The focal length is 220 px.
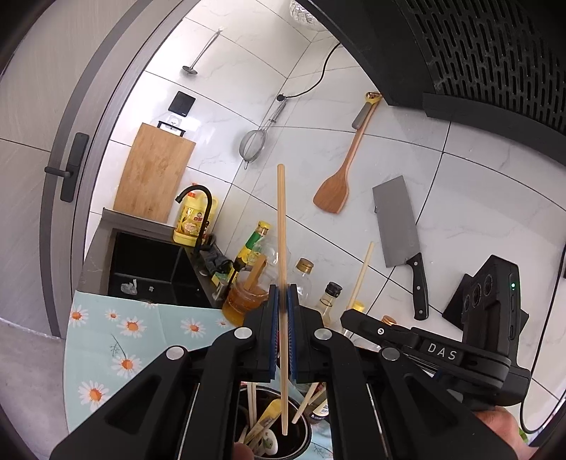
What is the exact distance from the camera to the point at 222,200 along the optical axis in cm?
99.1

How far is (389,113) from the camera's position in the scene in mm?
466

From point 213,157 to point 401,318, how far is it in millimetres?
901

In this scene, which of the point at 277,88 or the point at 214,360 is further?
the point at 277,88

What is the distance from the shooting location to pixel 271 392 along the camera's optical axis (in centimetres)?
21.6

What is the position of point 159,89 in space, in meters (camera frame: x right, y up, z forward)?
(-0.490, 0.575, 0.604)

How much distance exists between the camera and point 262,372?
66mm

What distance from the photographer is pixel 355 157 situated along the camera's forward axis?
1.714 ft

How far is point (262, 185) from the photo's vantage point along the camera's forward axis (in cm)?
79.6

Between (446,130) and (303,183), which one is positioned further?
(303,183)

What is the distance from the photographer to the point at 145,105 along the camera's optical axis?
60.2 centimetres

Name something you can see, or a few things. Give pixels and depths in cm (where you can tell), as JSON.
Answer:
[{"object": "dark round utensil holder", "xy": [301, 429]}, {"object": "light wooden chopstick", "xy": [282, 247]}, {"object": "cleaver", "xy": [399, 226], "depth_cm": 39.8}]

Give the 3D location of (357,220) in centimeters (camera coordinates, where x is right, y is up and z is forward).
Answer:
(16.9, 3.9, 48.8)

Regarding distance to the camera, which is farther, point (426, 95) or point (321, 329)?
point (426, 95)

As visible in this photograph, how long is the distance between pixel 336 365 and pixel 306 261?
1.390 feet

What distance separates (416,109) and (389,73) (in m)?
0.133

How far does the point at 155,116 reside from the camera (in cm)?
64.8

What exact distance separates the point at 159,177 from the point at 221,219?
35.0cm
